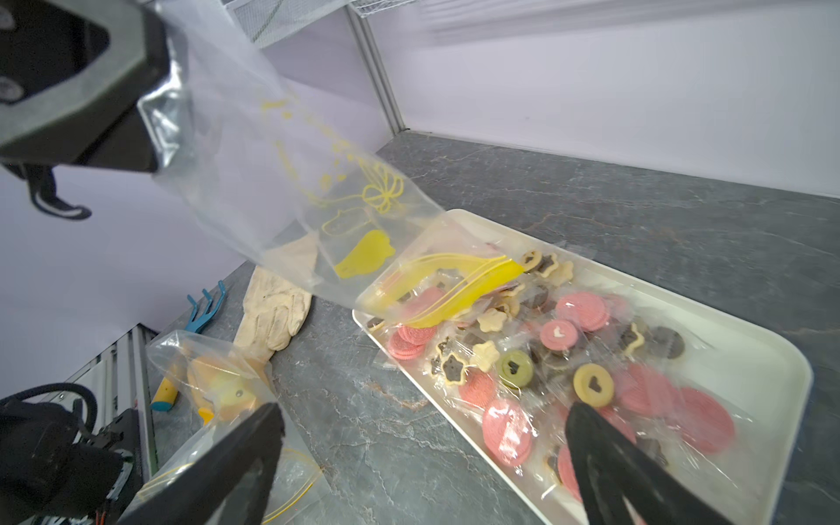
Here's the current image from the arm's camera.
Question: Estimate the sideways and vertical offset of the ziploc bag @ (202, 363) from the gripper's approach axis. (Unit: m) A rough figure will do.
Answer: left by 0.25 and down by 0.16

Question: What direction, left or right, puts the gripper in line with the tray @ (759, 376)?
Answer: right

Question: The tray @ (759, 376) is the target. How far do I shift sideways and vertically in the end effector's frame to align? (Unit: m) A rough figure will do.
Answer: right by 0.27 and down by 0.10

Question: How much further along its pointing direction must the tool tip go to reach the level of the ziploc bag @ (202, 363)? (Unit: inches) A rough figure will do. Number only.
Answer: 7

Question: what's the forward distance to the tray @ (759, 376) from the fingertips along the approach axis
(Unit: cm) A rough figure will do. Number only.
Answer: 11

